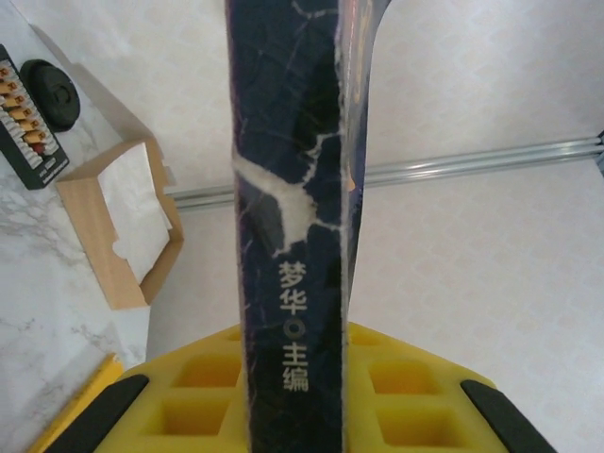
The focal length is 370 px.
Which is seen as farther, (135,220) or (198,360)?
(135,220)

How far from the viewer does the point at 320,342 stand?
4.5 cm

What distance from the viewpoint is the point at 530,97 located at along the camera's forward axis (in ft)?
2.099

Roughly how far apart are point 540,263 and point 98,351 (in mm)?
771

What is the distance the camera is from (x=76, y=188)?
1.538 ft

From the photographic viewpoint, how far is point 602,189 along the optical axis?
2.470 feet

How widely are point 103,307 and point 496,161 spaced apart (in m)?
0.786

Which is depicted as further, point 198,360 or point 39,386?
point 39,386

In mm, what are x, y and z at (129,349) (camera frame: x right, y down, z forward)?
(-277, 202, 594)

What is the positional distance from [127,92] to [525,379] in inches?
31.31

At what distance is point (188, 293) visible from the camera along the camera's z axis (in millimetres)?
741

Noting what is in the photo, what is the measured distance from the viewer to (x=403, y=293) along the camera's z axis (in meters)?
0.698

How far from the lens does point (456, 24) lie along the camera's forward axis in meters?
0.503

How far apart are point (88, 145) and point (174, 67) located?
174 millimetres

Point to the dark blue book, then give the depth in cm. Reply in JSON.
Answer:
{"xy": [293, 236], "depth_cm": 4.3}

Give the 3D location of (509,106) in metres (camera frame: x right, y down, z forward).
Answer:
(0.373, -0.212, 0.655)

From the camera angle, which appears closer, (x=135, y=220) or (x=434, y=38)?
(x=434, y=38)

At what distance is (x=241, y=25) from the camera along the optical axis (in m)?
0.040
